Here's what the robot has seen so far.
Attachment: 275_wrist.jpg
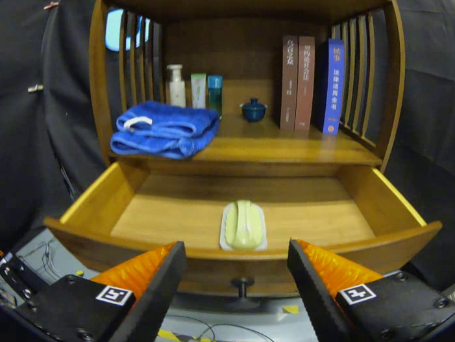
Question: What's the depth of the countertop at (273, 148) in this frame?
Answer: About 39.6 cm

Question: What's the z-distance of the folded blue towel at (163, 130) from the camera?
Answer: About 36.3 cm

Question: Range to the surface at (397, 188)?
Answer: About 77.3 cm

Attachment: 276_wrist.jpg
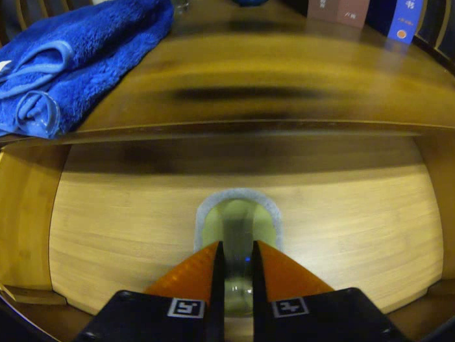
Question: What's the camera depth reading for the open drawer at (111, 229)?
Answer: About 19.2 cm

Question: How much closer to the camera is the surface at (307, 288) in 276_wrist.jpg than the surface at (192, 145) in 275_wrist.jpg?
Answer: 27.9 cm

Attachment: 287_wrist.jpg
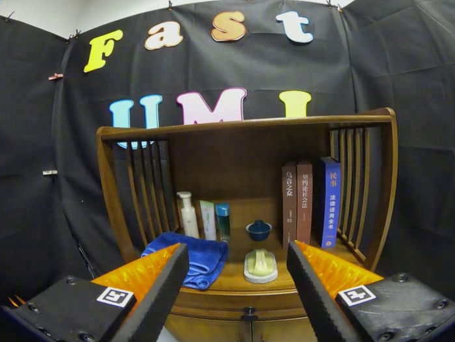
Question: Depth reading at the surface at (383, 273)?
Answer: About 78.5 cm

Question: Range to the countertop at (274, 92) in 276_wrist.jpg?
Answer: About 10.4 cm

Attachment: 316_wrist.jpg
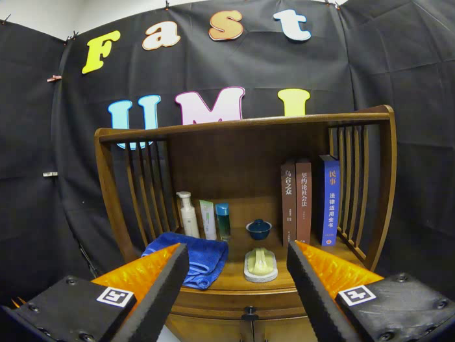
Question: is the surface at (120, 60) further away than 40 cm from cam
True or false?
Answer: True

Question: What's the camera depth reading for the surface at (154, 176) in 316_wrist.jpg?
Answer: About 61.8 cm

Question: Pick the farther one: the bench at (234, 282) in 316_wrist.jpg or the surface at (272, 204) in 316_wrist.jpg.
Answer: The surface at (272, 204) in 316_wrist.jpg

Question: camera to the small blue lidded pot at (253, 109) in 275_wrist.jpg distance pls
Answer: About 52.4 cm

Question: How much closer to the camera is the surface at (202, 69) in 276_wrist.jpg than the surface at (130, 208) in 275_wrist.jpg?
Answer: 28.4 cm

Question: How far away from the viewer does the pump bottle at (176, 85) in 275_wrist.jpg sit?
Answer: About 51.2 cm

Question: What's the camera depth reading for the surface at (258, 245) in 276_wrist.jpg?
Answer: About 13.6 cm

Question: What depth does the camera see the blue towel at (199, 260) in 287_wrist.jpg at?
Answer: About 43.6 cm

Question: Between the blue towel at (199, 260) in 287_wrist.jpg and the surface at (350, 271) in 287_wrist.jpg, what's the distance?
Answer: About 40.7 cm

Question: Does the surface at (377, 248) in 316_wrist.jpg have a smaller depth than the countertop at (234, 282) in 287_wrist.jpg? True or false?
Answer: True

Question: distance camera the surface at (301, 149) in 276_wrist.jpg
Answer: About 21.5 cm

